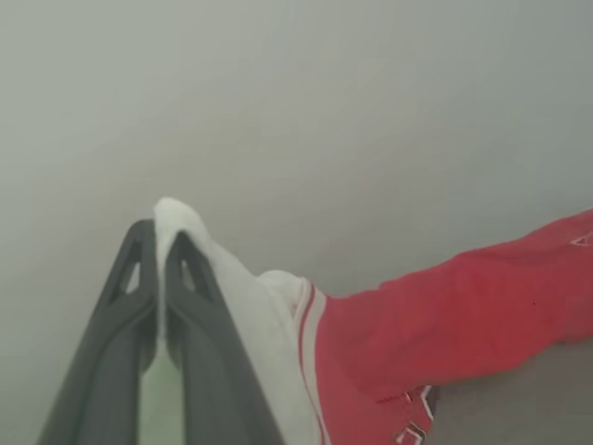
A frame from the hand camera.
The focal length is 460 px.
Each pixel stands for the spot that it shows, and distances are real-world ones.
Input: I'd like to know the distance between point (152, 154) and point (394, 154). No need to be exact.
Output: 0.23 m
Input: I'd like to know the distance between point (70, 206) and point (404, 140). No need to be exact.
Output: 0.30 m
Input: I'd like to know the distance between point (414, 158) and point (84, 50). No need to be exact.
Output: 0.32 m
Input: Okay, point (70, 206) versus point (84, 50): which one's closer to the camera?
Output: point (84, 50)
Input: Estimate how far from the lens point (394, 154) is. No need to be exact.
Output: 0.45 m
Input: Guess how far point (152, 154) is from the lens. No need to be exact.
Output: 0.33 m
Input: Which is more close to camera, point (414, 158) or point (10, 199)?
Output: point (10, 199)
